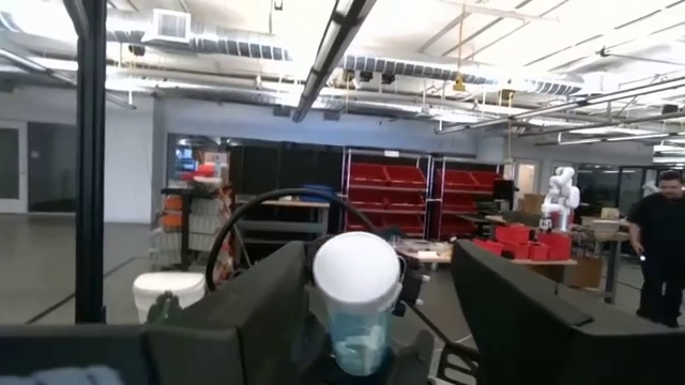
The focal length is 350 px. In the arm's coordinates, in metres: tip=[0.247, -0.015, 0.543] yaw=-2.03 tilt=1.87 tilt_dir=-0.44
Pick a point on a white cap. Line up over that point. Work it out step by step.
White cap: pixel (356, 272)
Spot straight below the gripper: (373, 324)
Gap right in the image ≈ -0.006 m
Gap up in the image ≈ -0.008 m (measured in the arm's xy plane; from this camera angle, the point appears above the landing spot)
Image right, in the arm's axes = (cos(yaw), sin(yaw)) = (cos(-2.03), sin(-2.03)) = (-0.443, -0.896)
Image up, in the arm's axes = (-sin(yaw), cos(yaw)) = (0.896, -0.443)
Move = gap right * image right + gap up * image up = -0.006 * (-0.443, -0.896) + (-0.008) * (0.896, -0.443) = (-0.005, 0.009) m
Goal = tip + move = (0.247, -0.015) + (-0.005, 0.009) = (0.242, -0.006) m
Length of the move = sqrt((-0.005)^2 + 0.009^2) = 0.010 m
Already lined up (within 0.02 m)? 0.010 < 0.02, so yes
